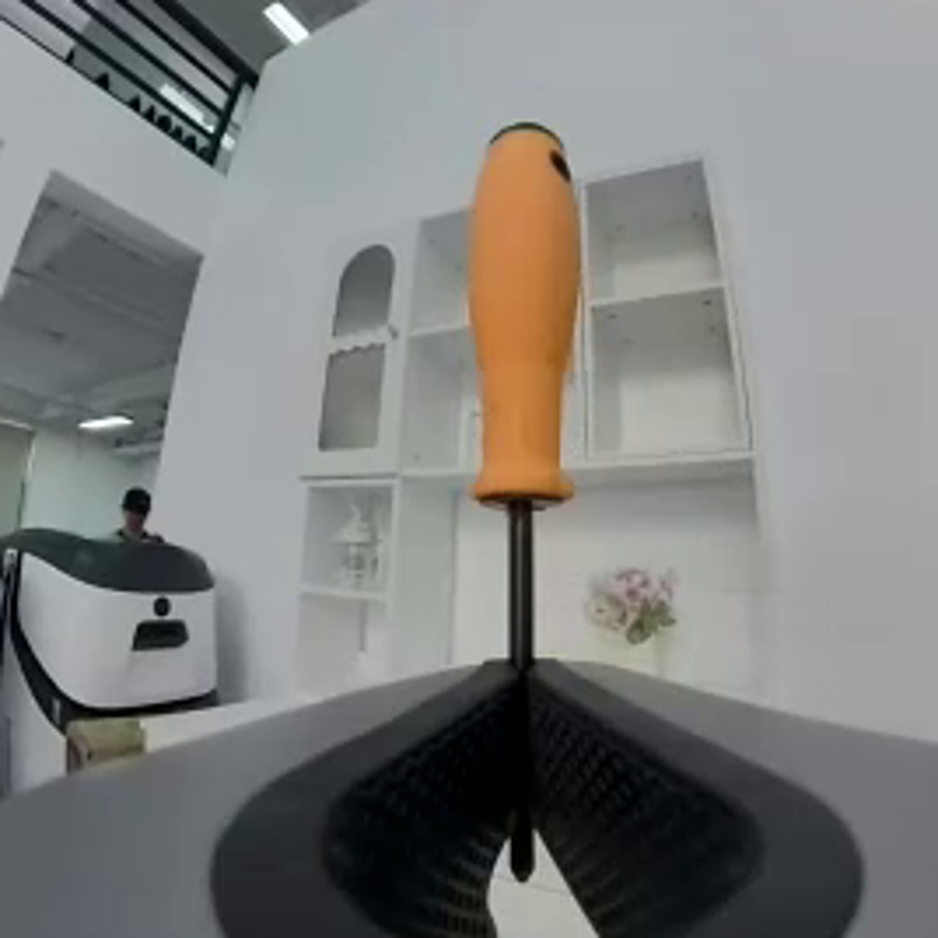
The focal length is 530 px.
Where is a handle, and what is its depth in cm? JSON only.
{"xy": [523, 204], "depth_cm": 12.0}
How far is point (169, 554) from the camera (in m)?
1.243
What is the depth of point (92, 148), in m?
1.605
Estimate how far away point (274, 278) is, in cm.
180.8
